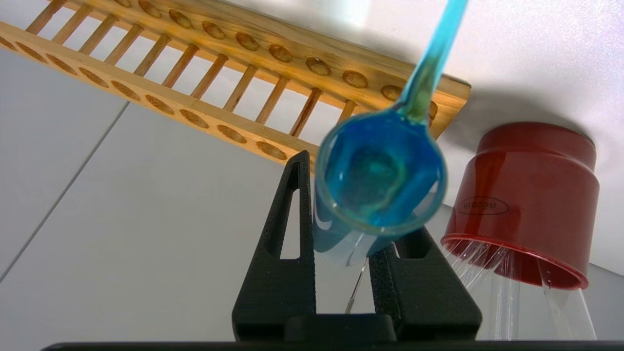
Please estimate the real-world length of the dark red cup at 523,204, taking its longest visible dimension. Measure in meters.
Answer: About 0.115 m
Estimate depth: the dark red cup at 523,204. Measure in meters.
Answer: About 0.184 m
